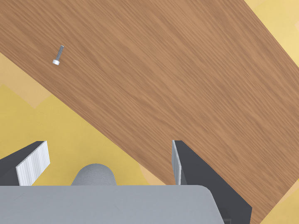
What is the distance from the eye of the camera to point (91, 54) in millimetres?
234

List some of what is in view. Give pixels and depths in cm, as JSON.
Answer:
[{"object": "bolt", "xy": [58, 56], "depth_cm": 22.4}]

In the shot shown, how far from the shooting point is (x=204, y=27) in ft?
0.830

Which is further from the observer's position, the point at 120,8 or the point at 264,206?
the point at 264,206

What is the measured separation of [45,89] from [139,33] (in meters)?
0.118

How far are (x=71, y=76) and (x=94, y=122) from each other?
5.6cm

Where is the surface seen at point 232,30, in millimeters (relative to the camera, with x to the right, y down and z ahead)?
(100, -99, 260)

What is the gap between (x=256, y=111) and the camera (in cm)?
28.2

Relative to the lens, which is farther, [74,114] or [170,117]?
[170,117]

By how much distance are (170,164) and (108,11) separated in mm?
192

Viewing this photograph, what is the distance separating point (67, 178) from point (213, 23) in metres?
0.248

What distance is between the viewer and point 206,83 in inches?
10.38

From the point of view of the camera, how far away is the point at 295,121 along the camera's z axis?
11.64 inches

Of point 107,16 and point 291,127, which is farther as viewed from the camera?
point 291,127

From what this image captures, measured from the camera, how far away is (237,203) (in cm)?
7.9

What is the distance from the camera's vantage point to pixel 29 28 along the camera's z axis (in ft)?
0.719

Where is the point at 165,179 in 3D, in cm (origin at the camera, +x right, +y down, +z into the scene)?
(2.0, 8.5, 27.1)

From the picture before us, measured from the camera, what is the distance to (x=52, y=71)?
22.9cm
